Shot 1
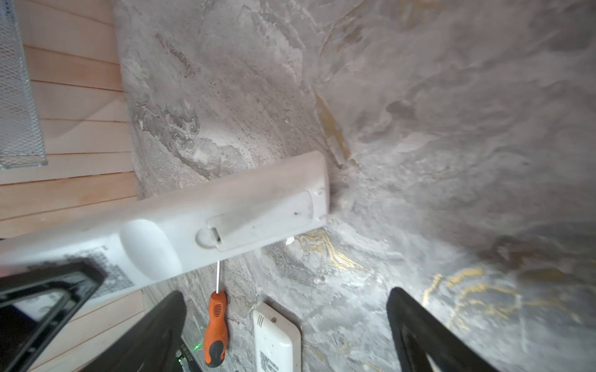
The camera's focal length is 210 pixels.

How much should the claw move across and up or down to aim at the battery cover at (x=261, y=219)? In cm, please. 1.2 to the left; 1.7 up
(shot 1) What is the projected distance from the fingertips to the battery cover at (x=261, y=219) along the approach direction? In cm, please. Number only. 3.5
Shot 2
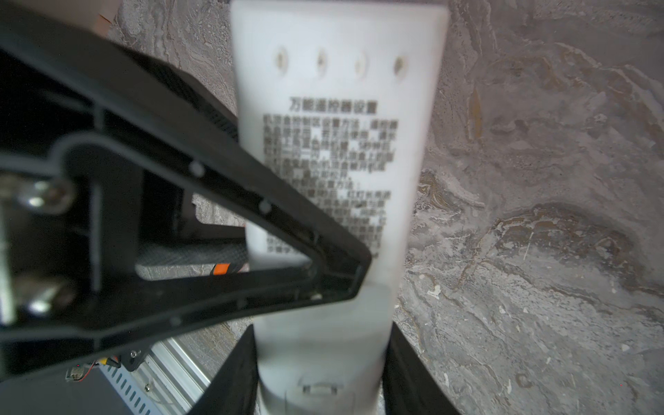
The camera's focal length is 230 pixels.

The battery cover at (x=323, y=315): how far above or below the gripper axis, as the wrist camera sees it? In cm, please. 2.7 up
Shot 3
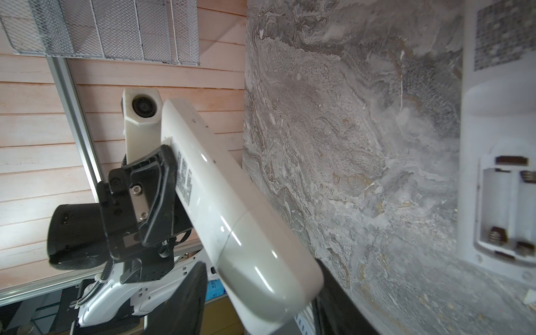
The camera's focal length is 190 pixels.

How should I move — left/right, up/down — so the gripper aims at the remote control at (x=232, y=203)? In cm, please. 0.9 to the left; 3.8 up
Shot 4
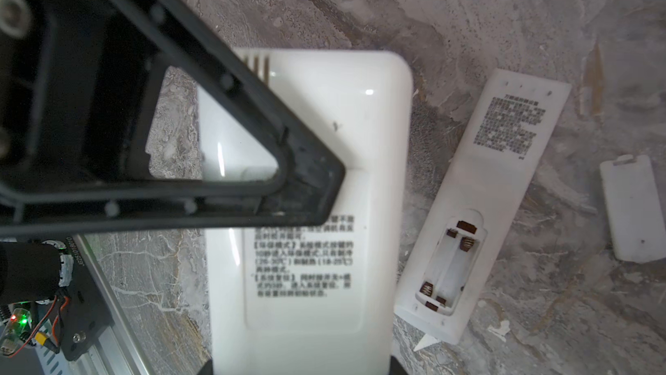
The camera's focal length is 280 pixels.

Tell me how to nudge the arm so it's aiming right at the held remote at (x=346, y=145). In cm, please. 1.3 to the right; 7.2 up
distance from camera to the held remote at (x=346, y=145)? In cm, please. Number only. 6.5
